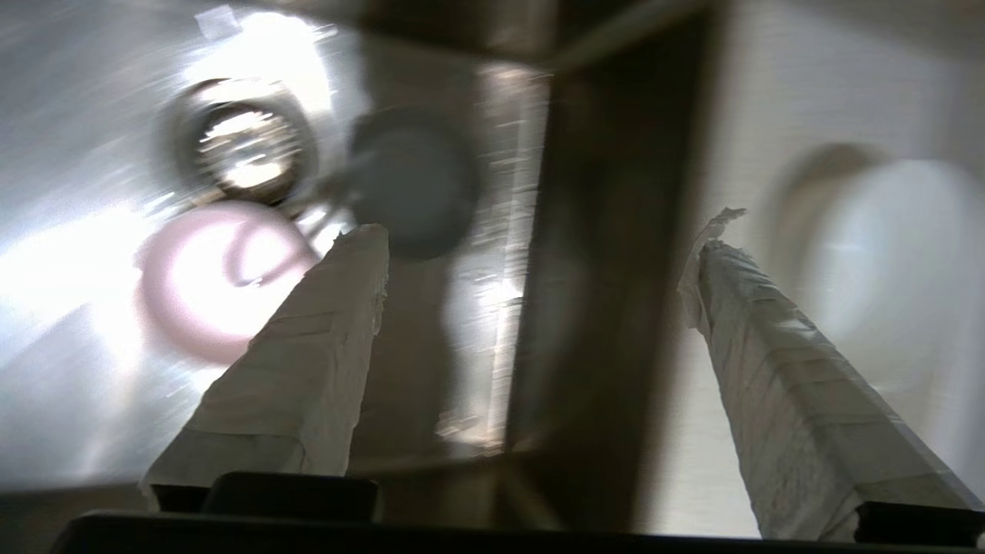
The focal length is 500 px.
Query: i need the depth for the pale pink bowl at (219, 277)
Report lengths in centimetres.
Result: 37 centimetres
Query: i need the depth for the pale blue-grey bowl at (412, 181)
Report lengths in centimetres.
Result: 41 centimetres
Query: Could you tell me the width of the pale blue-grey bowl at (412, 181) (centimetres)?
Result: 11 centimetres
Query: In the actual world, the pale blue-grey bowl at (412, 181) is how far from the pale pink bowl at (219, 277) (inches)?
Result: 6 inches
